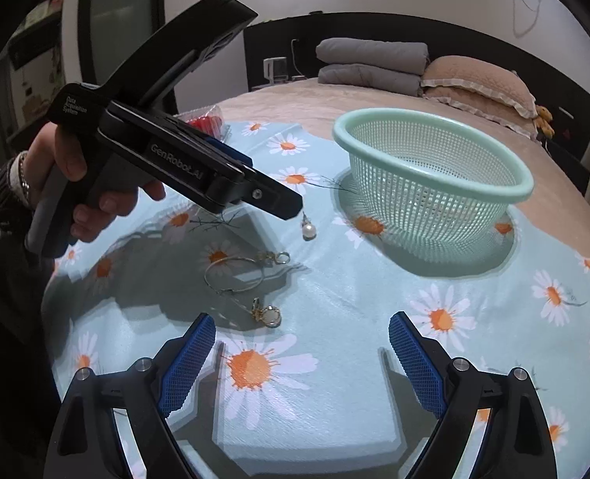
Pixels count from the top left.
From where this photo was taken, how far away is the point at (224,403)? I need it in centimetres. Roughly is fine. 10 cm
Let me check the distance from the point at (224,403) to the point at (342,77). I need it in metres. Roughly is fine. 1.46 m
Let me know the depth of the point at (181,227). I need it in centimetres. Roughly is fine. 22 cm
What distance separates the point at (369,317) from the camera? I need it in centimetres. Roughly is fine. 14 cm
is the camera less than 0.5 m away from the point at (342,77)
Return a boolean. false
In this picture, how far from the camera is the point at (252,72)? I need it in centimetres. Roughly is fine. 189 cm
